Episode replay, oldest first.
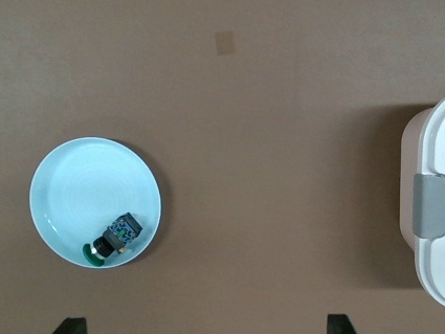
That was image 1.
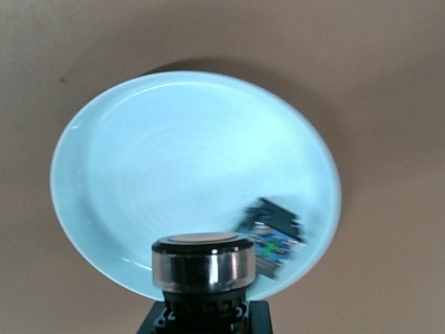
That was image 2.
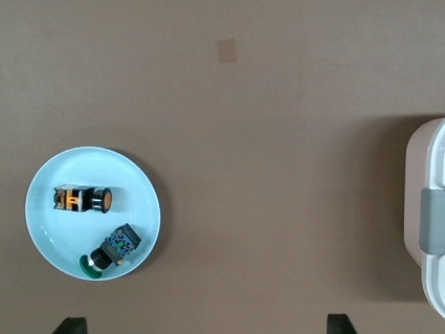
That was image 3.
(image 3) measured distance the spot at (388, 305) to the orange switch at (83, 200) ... 43.7 cm.
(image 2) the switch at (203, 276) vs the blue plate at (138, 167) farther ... The blue plate.
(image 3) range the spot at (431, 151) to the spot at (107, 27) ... 41.9 cm.
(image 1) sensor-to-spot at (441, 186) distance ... 38.6 cm.
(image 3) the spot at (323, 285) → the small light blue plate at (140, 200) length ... 28.0 cm.
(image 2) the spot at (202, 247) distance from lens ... 12.9 cm.
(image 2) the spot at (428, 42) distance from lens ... 22.1 cm.
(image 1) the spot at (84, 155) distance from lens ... 57.1 cm.
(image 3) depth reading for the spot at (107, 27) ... 53.7 cm.
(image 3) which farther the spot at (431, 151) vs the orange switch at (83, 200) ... The orange switch at (83, 200).
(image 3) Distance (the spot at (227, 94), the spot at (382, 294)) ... 34.7 cm.
